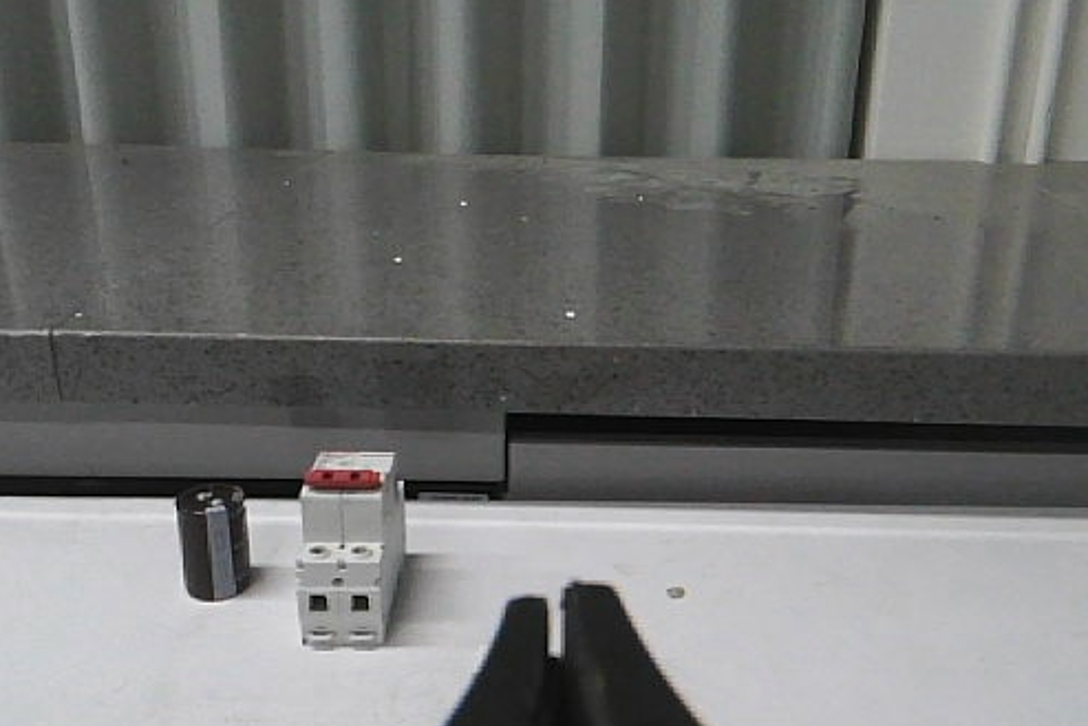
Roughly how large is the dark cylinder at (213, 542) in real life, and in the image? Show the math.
Real size ~ 5.0 cm
Endpoints: (208, 486), (219, 598)
Apparent size = sqrt((219 - 208)**2 + (598 - 486)**2) = 113 px
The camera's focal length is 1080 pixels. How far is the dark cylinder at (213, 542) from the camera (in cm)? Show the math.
Depth = focal length * real size / apparent size = 1080 * 5.0 / 113 = 47.8 cm
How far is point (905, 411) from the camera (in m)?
0.56
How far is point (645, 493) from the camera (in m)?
0.58
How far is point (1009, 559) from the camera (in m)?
0.53
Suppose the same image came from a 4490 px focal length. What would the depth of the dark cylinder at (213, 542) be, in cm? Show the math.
Depth = focal length * real size / apparent size = 4490 * 5.0 / 113 = 198.7 cm
